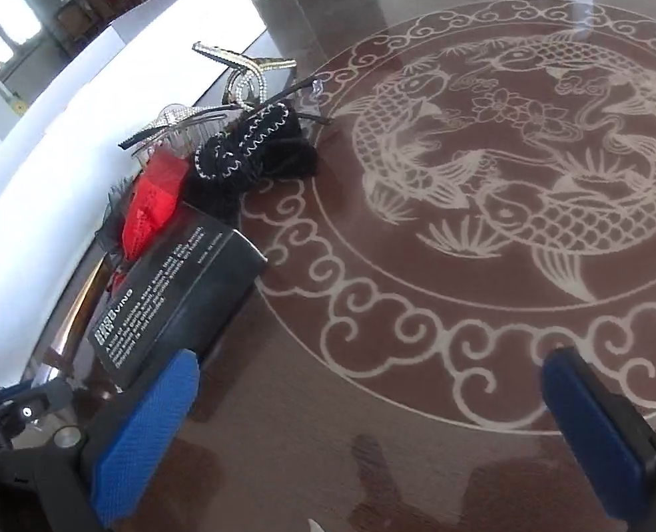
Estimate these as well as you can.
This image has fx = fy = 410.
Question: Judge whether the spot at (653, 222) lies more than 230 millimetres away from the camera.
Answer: no

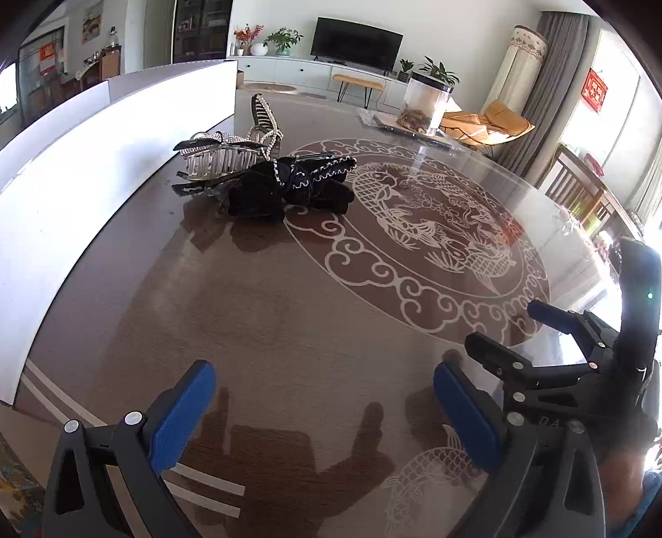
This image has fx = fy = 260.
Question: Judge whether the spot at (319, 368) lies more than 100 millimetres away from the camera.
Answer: yes

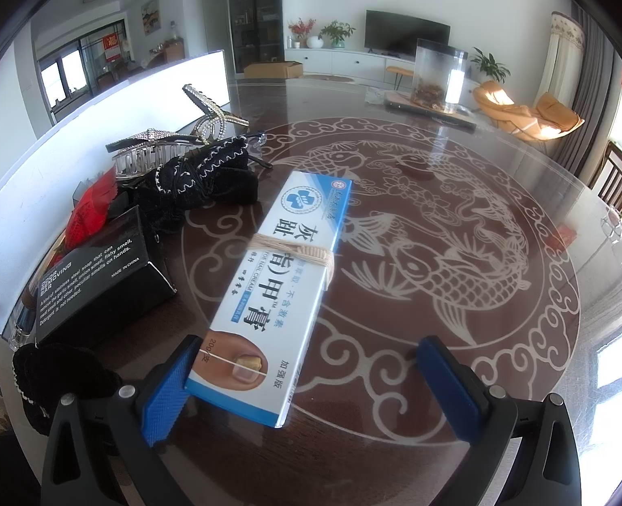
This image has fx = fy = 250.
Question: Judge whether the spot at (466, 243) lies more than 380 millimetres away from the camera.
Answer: no

